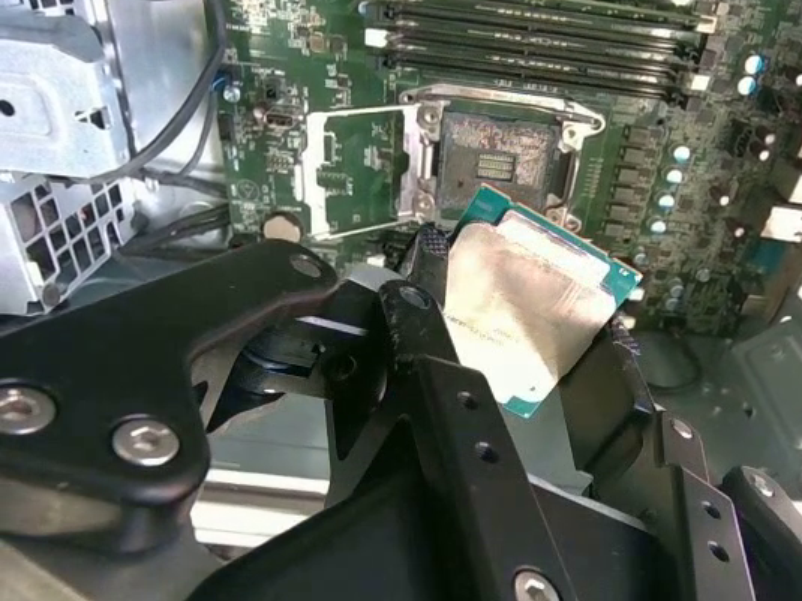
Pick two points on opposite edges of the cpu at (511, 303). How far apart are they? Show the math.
Real span: about 4.0 cm
Opposite edges: (449, 265), (586, 348)
Apparent span = sqrt((586 - 449)^2 + (348 - 265)^2) = 160 px
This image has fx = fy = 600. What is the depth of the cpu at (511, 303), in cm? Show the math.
Distance from the camera = focal length * real span / apparent span = 600 * 4.0 / 160 = 15.0 cm
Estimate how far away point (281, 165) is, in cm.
31.4
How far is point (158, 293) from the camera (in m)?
0.082
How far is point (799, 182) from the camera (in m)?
0.283
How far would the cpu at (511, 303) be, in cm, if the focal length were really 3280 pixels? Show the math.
Distance from the camera = focal length * real span / apparent span = 3280 * 4.0 / 160 = 82.0 cm
